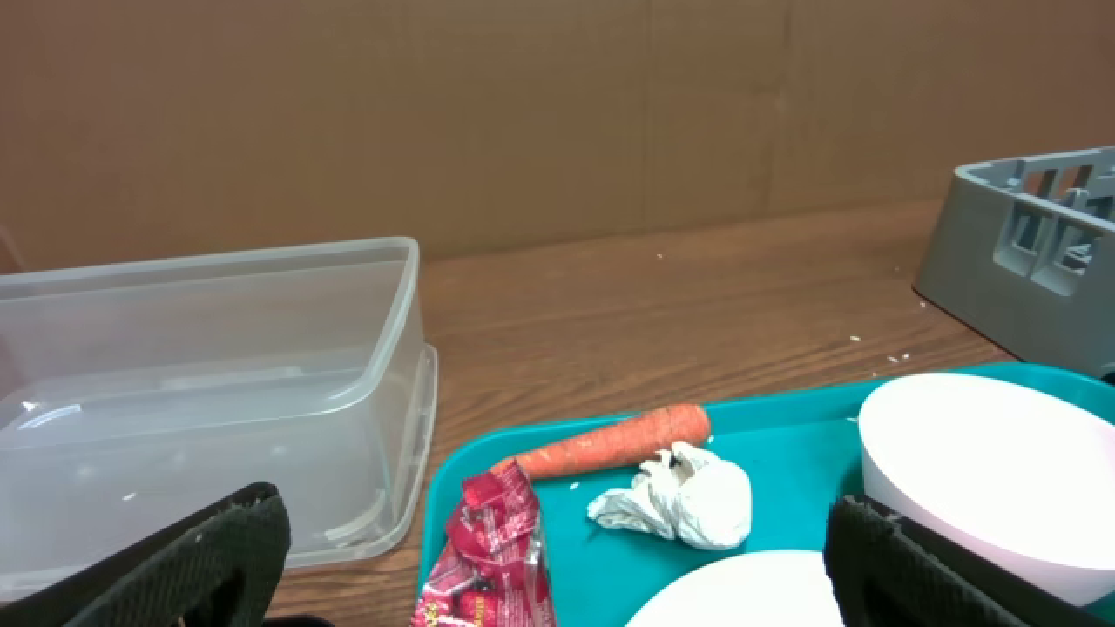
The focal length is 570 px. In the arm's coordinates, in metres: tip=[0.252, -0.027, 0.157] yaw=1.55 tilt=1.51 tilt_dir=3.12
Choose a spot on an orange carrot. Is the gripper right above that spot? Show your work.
Orange carrot: at (624, 443)
Spot straight below the gripper: below the image
Error right in the image: about 0.029 m
Error up in the image: about 0.174 m
Image right, in the arm's axes = (cos(yaw), sin(yaw)) = (cos(1.55), sin(1.55)) = (0.021, 1.000)
Image up, in the arm's axes = (-sin(yaw), cos(yaw)) = (-1.000, 0.021)
Move = error right * image right + error up * image up = 0.029 * (0.021, 1.000) + 0.174 * (-1.000, 0.021) = (-0.173, 0.033) m
Goal = tip + move = (0.252, -0.027) + (-0.173, 0.033) = (0.079, 0.006) m
Length of the move = sqrt((-0.173)^2 + 0.033^2) = 0.176 m
Lined up (within 0.02 m)? 0.176 >= 0.02, so no
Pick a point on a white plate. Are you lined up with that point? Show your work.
White plate: at (763, 589)
Spot straight below the gripper: below the image
Error right in the image: about 0.081 m
Error up in the image: about 0.087 m
Image right, in the arm's axes = (cos(yaw), sin(yaw)) = (cos(1.55), sin(1.55)) = (0.021, 1.000)
Image up, in the arm's axes = (-sin(yaw), cos(yaw)) = (-1.000, 0.021)
Move = error right * image right + error up * image up = 0.081 * (0.021, 1.000) + 0.087 * (-1.000, 0.021) = (-0.085, 0.083) m
Goal = tip + move = (0.252, -0.027) + (-0.085, 0.083) = (0.167, 0.056) m
Length of the move = sqrt((-0.085)^2 + 0.083^2) = 0.119 m
Lined up (within 0.02 m)? 0.119 >= 0.02, so no
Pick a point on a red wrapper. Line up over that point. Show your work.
Red wrapper: at (485, 591)
Spot straight below the gripper: below the image
Error right in the image: about -0.039 m
Error up in the image: about 0.087 m
Image right, in the arm's axes = (cos(yaw), sin(yaw)) = (cos(1.55), sin(1.55)) = (0.021, 1.000)
Image up, in the arm's axes = (-sin(yaw), cos(yaw)) = (-1.000, 0.021)
Move = error right * image right + error up * image up = -0.039 * (0.021, 1.000) + 0.087 * (-1.000, 0.021) = (-0.088, -0.037) m
Goal = tip + move = (0.252, -0.027) + (-0.088, -0.037) = (0.164, -0.064) m
Length of the move = sqrt((-0.088)^2 + (-0.037)^2) = 0.095 m
Lined up to begin with (within 0.02 m)? 0.095 >= 0.02, so no
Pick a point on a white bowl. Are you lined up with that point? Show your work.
White bowl: at (988, 458)
Spot straight below the gripper: below the image
Error right in the image: about 0.193 m
Error up in the image: about 0.126 m
Image right, in the arm's axes = (cos(yaw), sin(yaw)) = (cos(1.55), sin(1.55)) = (0.021, 1.000)
Image up, in the arm's axes = (-sin(yaw), cos(yaw)) = (-1.000, 0.021)
Move = error right * image right + error up * image up = 0.193 * (0.021, 1.000) + 0.126 * (-1.000, 0.021) = (-0.122, 0.196) m
Goal = tip + move = (0.252, -0.027) + (-0.122, 0.196) = (0.130, 0.169) m
Length of the move = sqrt((-0.122)^2 + 0.196^2) = 0.231 m
Lined up (within 0.02 m)? 0.231 >= 0.02, so no
